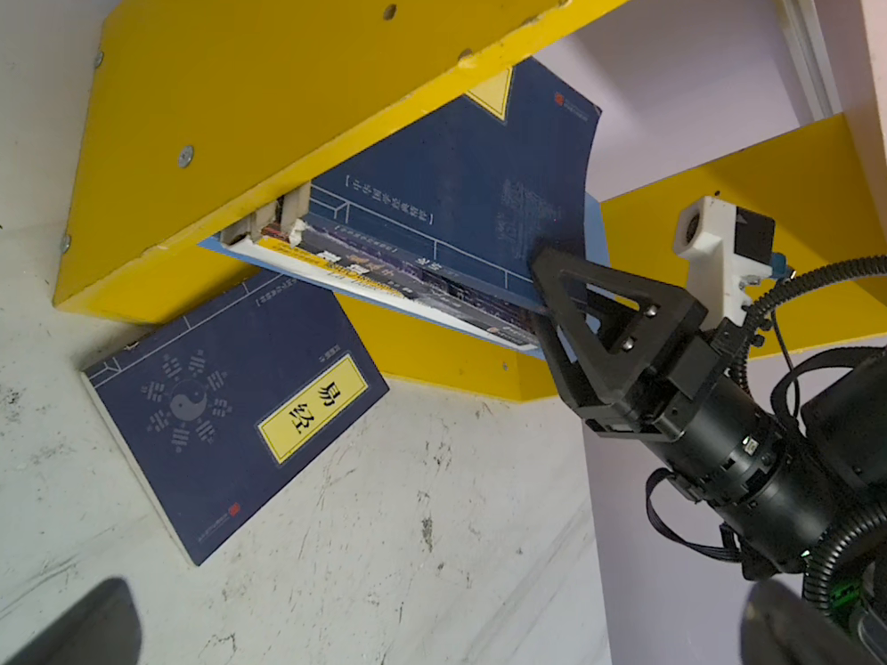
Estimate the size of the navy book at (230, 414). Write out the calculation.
Physical size ~ 18.1 cm
Edges: (137, 469), (359, 340)
Size in the image = sqrt((359 - 137)**2 + (469 - 340)**2) = 257 px
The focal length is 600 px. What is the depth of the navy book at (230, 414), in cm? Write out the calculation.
Depth = focal length * physical size / size in the image = 600 * 18.1 / 257 = 42.3 cm
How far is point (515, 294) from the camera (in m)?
0.33
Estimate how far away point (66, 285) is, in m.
0.34
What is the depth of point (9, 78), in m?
0.36
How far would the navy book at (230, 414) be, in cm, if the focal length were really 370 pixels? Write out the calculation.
Depth = focal length * physical size / size in the image = 370 * 18.1 / 257 = 26.1 cm
